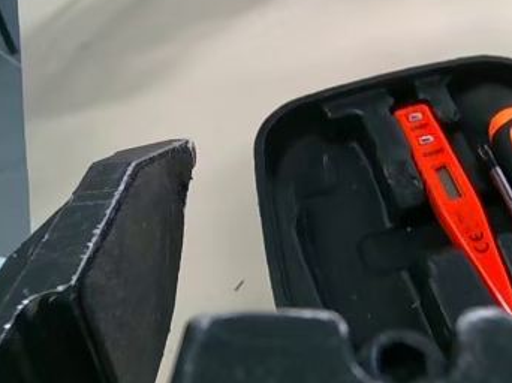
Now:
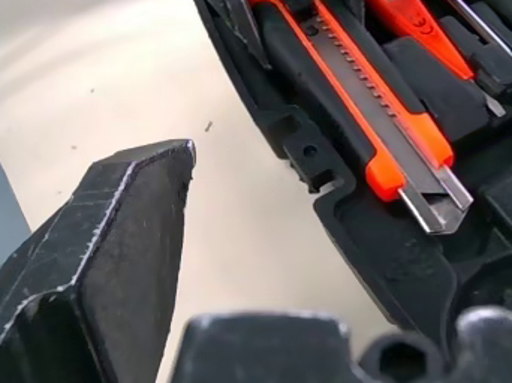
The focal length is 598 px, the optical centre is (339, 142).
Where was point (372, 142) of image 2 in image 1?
hidden
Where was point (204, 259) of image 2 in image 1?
out of view
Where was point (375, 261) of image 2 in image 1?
out of view
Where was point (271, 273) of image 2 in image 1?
out of view
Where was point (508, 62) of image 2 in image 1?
out of view
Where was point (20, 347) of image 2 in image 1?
on the gripper
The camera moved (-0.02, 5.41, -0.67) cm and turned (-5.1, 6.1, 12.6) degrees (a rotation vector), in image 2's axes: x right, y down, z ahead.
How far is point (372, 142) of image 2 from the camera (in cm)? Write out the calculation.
Match in image 1: hidden, so can't triangulate
Depth by eye ≈ 19.8 cm
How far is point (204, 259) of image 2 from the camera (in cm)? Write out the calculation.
Match in image 1: out of view, so can't triangulate
Depth by eye ≈ 21.2 cm
